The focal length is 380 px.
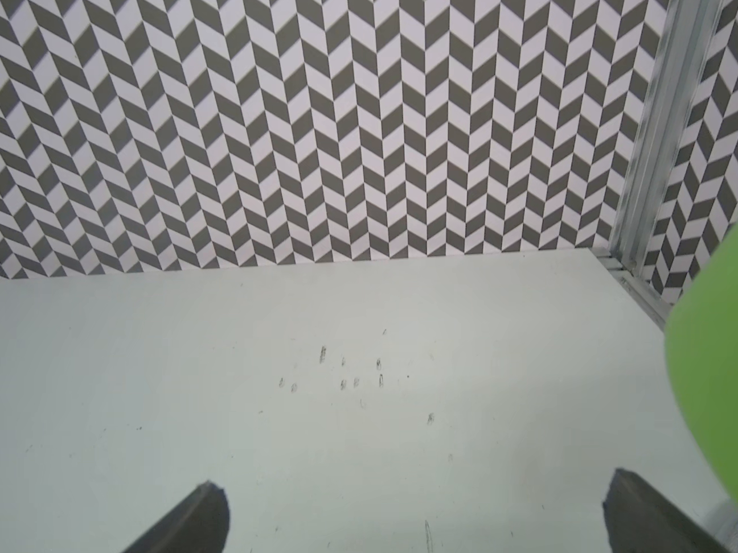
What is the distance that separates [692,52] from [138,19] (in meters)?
0.530

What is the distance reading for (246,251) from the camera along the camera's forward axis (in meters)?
0.460

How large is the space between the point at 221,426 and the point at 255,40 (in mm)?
340

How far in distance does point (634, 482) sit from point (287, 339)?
0.274 meters

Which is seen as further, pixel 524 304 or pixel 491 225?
pixel 491 225

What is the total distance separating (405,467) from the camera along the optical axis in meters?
0.236

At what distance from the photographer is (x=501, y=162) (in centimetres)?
44.9

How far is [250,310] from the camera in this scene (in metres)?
0.363

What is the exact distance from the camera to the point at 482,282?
391 millimetres

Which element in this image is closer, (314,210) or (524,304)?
(524,304)

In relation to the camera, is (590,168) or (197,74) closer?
(197,74)

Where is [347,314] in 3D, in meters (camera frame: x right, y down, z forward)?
(-0.020, 0.033, 0.353)

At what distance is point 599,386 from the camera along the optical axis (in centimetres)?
27.8

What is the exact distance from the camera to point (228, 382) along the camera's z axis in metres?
0.293

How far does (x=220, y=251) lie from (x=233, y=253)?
1.6 centimetres

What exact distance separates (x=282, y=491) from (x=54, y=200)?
17.67 inches

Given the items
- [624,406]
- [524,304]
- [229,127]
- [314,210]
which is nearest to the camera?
[624,406]

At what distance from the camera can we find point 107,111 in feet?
1.345

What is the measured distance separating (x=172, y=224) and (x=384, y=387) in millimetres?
347

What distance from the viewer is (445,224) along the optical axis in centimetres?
48.1

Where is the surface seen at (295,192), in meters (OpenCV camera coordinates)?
(-0.089, -0.095, 0.460)

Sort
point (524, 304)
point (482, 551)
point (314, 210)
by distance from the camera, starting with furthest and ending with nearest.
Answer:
1. point (314, 210)
2. point (524, 304)
3. point (482, 551)

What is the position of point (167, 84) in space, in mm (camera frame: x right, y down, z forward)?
(-213, -190, 398)
